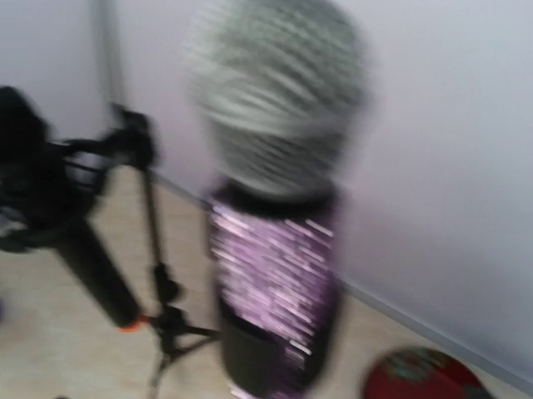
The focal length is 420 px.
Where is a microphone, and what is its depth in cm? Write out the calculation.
Pixel: (48, 203)
Endpoints: (29, 228), (87, 198)
Span in the image = sqrt((87 - 29)^2 + (228 - 198)^2) = 65 px
True span ≈ 4.0 cm
Depth = focal length * true span / span in the image = 420 * 4.0 / 65 = 25.8 cm
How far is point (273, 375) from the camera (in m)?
0.151
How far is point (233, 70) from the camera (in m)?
0.103
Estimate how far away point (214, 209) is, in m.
0.131
